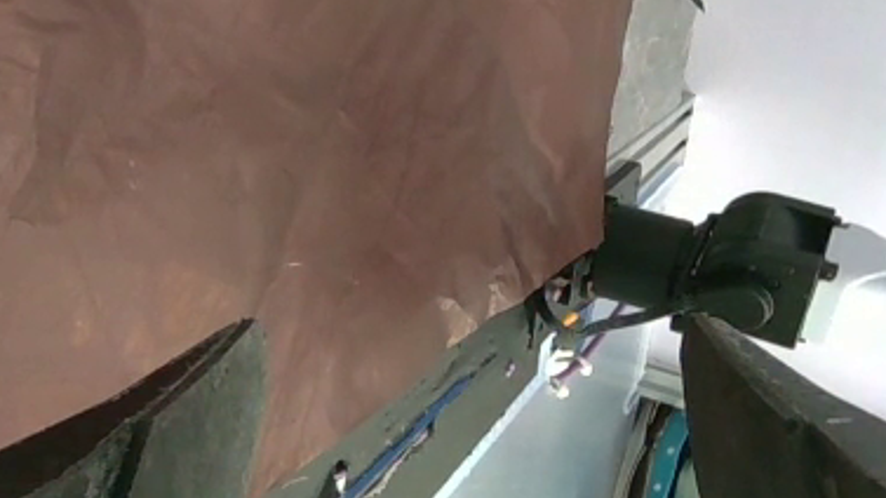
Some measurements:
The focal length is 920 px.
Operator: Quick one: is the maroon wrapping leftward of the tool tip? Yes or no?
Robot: Yes.
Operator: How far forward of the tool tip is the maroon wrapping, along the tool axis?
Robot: Roughly 0.083 metres.
